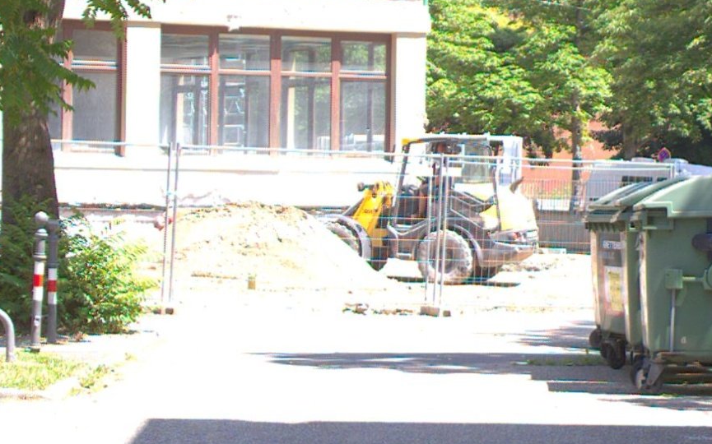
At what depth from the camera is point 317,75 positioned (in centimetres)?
5591

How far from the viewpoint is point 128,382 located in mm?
18938

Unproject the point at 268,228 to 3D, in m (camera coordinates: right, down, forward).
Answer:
(-1.38, 0.11, 44.69)

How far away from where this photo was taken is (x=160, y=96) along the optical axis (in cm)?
5394

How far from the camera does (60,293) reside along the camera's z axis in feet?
71.3

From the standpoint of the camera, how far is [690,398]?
18358 millimetres

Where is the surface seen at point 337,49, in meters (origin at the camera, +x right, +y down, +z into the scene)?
(-0.38, -3.68, 60.70)

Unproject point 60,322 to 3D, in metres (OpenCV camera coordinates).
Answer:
(-2.57, 0.87, 24.58)

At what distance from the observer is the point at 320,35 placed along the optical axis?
56467mm

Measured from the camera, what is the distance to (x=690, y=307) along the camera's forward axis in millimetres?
18435

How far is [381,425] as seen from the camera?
15912 millimetres

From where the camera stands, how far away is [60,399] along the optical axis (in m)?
17.1
